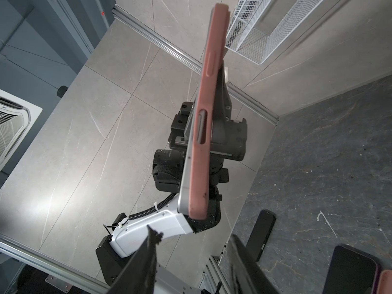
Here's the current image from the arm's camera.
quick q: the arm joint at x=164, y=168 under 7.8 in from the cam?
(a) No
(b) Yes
a
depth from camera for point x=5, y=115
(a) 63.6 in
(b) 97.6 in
a
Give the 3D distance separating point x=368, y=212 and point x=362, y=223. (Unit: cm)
2.4 cm
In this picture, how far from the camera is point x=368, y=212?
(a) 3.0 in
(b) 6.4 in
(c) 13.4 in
c
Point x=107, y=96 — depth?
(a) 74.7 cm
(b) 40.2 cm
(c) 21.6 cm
a
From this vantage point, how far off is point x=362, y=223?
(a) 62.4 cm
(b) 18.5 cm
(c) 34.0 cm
c
